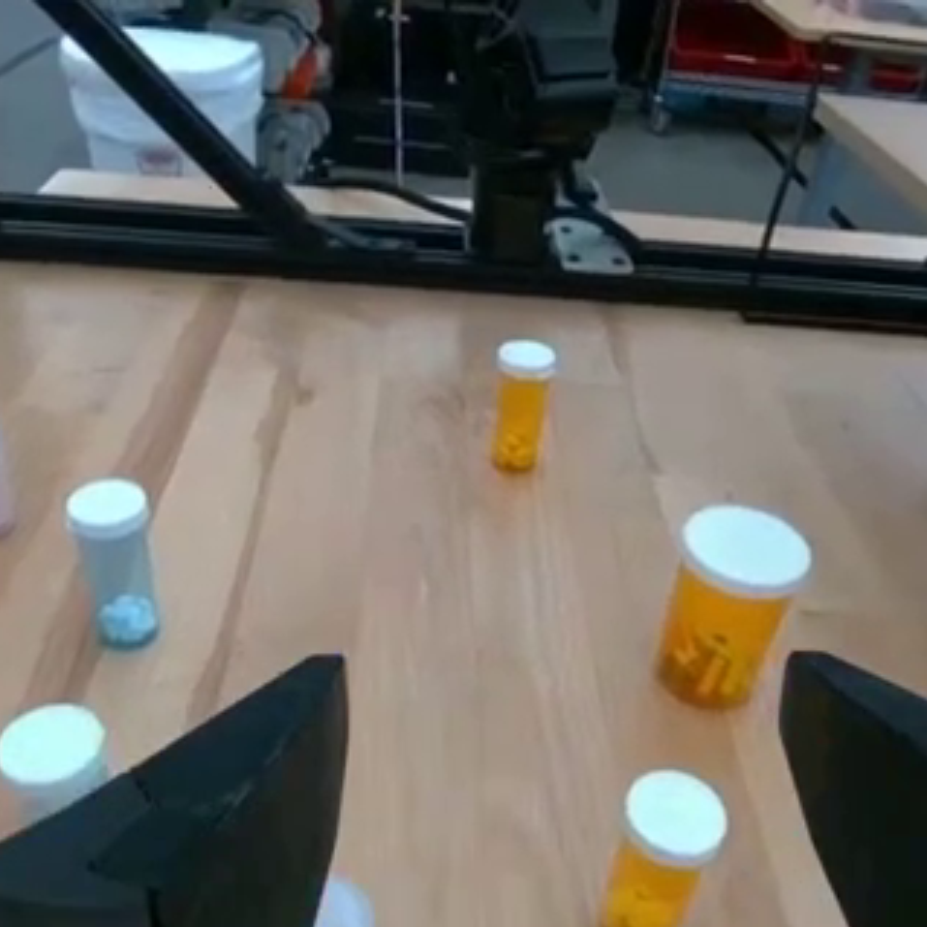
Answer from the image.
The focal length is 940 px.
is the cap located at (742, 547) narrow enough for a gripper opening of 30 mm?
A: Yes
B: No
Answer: B
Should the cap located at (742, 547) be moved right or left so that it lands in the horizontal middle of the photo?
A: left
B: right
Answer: A
